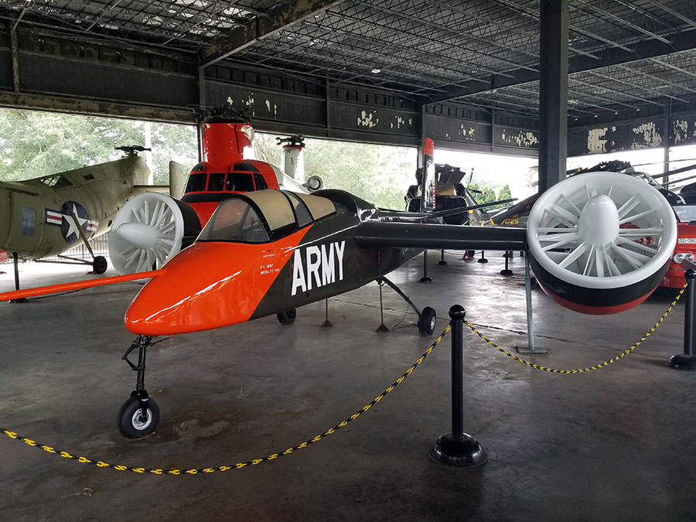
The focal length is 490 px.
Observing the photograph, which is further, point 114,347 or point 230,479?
point 114,347

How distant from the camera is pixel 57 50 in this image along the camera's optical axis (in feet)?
44.3

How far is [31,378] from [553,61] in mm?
11435

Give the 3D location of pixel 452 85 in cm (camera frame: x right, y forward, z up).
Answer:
(456, 2120, 764)

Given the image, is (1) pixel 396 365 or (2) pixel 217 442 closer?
(2) pixel 217 442

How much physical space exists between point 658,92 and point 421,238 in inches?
930

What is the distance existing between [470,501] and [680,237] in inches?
278

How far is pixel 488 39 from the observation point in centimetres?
1553

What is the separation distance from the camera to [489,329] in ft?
22.9

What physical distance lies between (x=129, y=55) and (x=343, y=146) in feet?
75.5

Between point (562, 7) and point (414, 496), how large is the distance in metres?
11.4

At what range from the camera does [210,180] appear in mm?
9359

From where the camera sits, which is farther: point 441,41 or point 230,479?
point 441,41

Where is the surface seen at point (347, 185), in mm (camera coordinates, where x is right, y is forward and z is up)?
(-29, 37000, 5758)

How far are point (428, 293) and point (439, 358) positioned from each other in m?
4.67

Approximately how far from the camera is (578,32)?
1407 cm

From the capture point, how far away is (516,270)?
45.5ft

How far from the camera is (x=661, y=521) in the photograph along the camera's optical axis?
103 inches

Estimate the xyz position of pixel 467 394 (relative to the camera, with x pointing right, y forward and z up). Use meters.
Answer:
(1.11, 4.54, -1.24)

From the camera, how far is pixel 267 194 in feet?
15.1

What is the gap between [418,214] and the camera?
28.9ft

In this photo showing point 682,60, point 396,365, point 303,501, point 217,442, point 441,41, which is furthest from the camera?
point 682,60

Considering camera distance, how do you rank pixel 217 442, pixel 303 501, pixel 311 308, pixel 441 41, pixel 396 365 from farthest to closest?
pixel 441 41 > pixel 311 308 > pixel 396 365 > pixel 217 442 > pixel 303 501
